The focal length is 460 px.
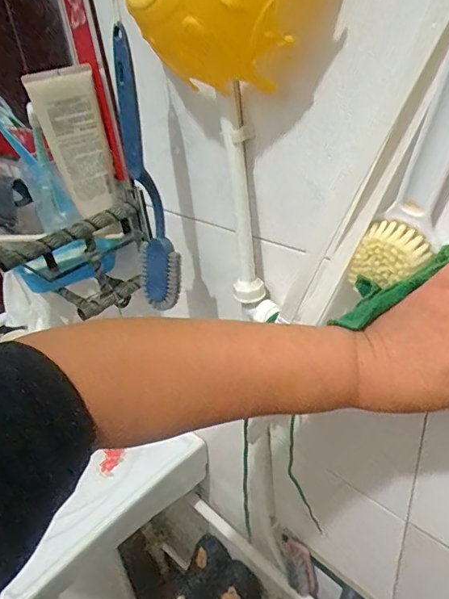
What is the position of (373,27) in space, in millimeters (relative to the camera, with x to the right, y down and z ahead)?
(95, -173, 290)

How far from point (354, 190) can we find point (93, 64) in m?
0.36

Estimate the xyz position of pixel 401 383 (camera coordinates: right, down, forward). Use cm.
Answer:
(11.5, 5.5, 29.7)

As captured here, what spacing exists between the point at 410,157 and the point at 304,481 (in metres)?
0.50

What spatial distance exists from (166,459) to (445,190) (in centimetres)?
62.8

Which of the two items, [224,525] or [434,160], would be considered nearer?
[434,160]

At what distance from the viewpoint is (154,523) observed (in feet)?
4.08

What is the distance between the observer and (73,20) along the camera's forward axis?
0.51 m

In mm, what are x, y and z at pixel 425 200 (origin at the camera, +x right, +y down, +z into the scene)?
(137, -68, 313)

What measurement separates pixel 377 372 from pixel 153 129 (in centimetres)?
31.5

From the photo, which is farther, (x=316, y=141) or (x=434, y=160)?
(x=316, y=141)

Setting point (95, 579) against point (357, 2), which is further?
point (95, 579)

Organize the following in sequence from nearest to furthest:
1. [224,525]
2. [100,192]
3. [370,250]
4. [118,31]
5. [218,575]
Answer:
[370,250] → [118,31] → [100,192] → [224,525] → [218,575]

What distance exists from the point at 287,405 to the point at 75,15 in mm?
486

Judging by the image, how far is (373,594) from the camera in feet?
2.10

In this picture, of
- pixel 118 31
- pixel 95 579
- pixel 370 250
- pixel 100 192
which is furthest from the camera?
pixel 95 579

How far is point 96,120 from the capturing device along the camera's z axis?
1.841 feet

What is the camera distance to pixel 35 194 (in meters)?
0.63

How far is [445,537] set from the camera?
0.48 metres

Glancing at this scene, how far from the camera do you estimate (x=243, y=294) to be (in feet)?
1.57

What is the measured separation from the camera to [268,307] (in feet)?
1.61

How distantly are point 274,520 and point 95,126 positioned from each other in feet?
2.13

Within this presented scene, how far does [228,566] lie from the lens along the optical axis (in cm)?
95.9
